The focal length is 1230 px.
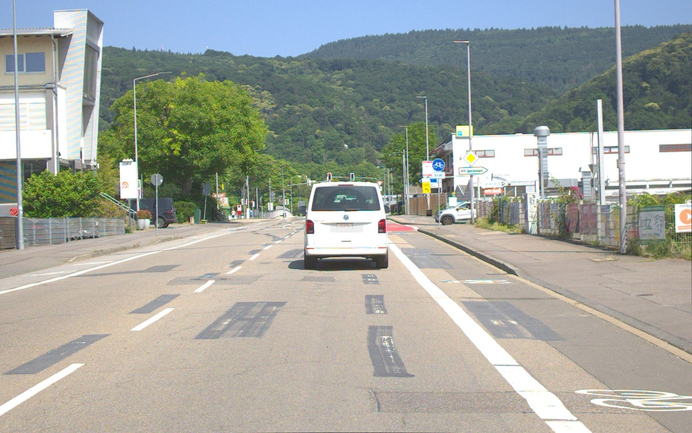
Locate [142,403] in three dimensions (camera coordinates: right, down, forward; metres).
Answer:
(-1.54, 1.45, 9.44)

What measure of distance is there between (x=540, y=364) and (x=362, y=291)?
351 inches

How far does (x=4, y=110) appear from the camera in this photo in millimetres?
69762

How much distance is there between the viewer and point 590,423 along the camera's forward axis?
8632mm

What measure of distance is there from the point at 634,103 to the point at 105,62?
5286cm

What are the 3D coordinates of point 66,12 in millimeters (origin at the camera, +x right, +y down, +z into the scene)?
(-16313, -11635, 72663)

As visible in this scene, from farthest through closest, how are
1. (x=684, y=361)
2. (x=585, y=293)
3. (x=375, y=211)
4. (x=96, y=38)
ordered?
(x=96, y=38), (x=375, y=211), (x=585, y=293), (x=684, y=361)

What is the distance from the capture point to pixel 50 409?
915cm

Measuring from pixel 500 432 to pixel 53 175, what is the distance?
6240 cm

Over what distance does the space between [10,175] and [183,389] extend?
62.9m

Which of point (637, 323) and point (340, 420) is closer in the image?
point (340, 420)

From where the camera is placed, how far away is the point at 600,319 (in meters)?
16.0

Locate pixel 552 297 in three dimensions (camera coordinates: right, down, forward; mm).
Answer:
(3306, 1346, 19585)

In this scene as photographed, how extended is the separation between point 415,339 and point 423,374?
274 centimetres

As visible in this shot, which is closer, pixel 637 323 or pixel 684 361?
pixel 684 361

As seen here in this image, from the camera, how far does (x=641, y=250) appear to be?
2806cm

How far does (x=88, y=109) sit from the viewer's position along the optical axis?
2864 inches

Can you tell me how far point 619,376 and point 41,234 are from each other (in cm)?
3663

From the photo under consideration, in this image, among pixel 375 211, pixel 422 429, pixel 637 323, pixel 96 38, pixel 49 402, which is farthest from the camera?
pixel 96 38

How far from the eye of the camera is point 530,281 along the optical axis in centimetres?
2335

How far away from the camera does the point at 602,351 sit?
12.7m

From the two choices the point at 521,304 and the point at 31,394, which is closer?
the point at 31,394

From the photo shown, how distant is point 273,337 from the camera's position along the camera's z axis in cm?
1378
